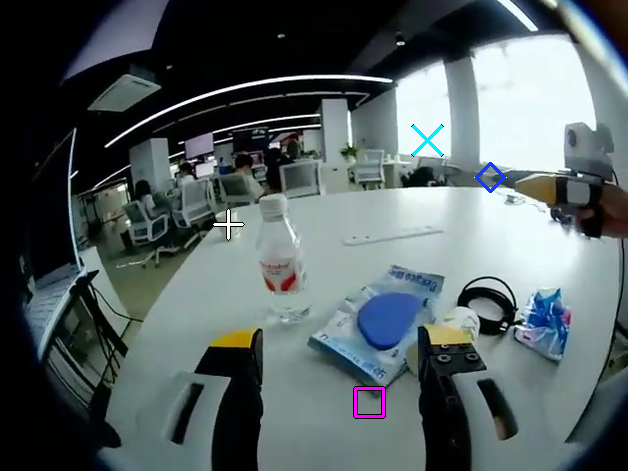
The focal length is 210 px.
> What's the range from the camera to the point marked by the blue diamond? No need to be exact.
~180 cm.
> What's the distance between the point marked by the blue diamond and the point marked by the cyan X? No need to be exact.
~182 cm.
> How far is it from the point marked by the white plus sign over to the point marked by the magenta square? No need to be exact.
~57 cm.
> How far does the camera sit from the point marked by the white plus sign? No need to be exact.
~56 cm.
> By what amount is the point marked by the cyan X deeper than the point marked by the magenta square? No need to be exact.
~306 cm.
